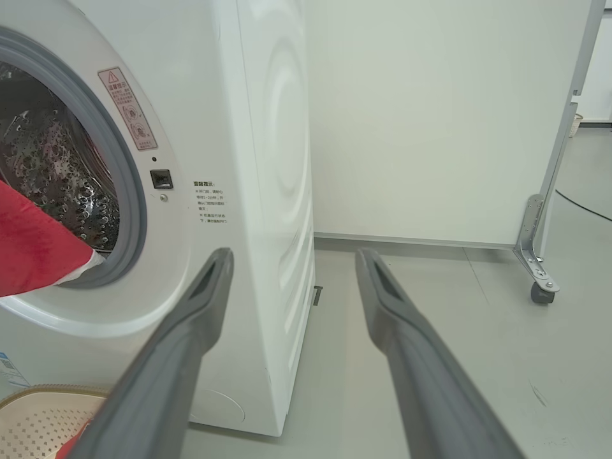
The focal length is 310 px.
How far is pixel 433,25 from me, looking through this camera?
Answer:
73.4 centimetres.
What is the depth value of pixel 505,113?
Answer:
78.8 centimetres.
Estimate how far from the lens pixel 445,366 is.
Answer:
6.8 centimetres.
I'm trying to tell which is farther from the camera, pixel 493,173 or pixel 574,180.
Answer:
Pixel 574,180.
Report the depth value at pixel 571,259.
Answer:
98.6 centimetres.
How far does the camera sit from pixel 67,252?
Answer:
32.8 centimetres.
